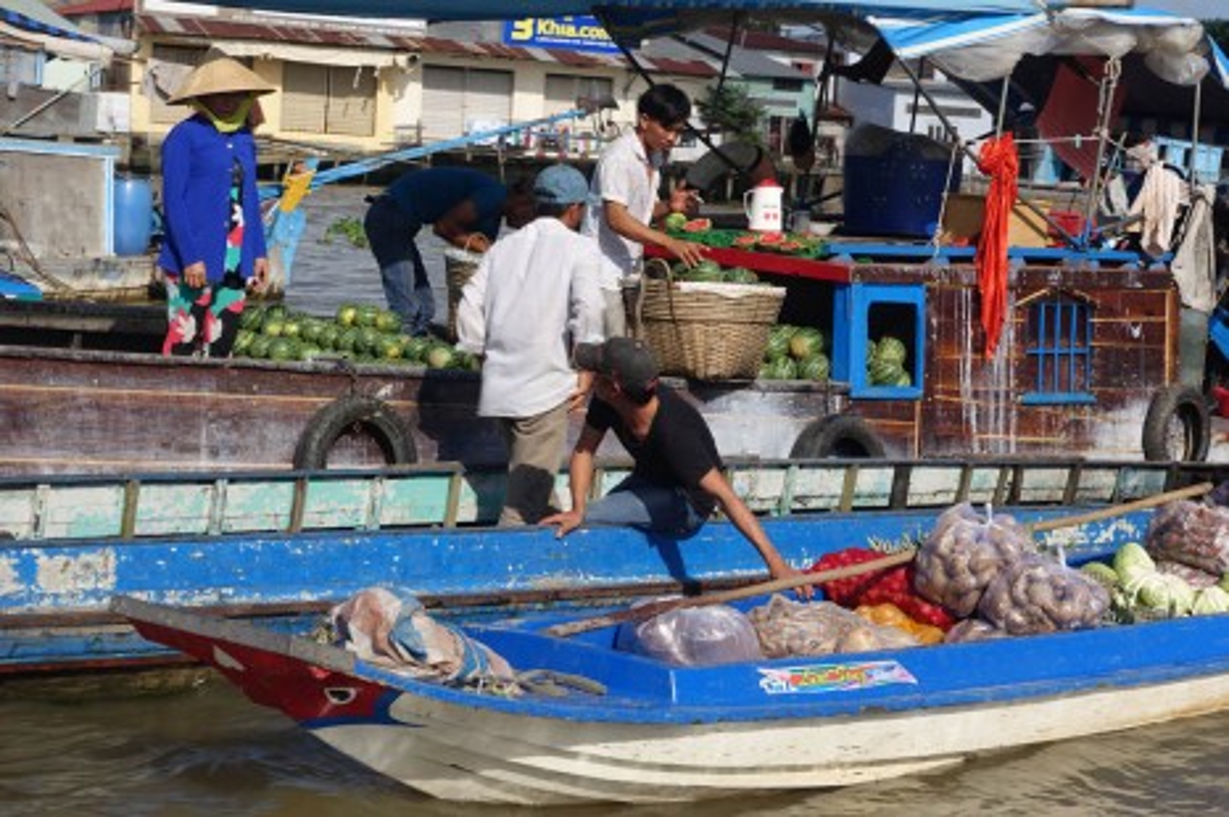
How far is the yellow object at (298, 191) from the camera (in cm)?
1575.8
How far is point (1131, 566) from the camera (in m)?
8.711
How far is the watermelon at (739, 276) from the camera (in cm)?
1062.1
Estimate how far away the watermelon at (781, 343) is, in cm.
1118.8
